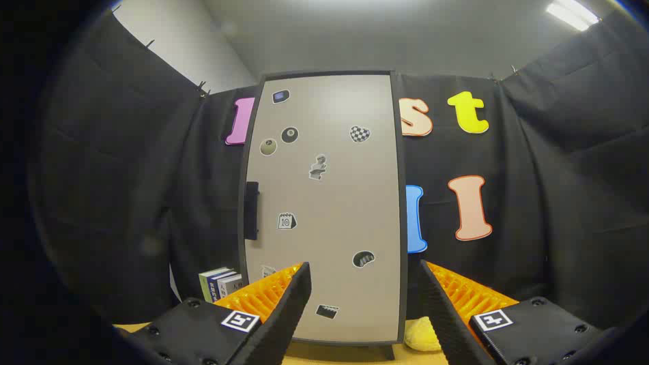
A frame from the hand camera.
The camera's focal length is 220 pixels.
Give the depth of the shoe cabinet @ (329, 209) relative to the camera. 47.7 cm.
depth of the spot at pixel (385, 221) 45.0 cm.
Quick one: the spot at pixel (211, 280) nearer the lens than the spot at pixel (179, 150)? Yep.
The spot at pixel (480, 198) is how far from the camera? 78.0 cm.
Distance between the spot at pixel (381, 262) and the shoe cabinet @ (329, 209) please 17.2 cm.
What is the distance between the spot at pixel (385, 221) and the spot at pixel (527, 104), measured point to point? 90.5 cm.
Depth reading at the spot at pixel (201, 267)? 92.2 cm.
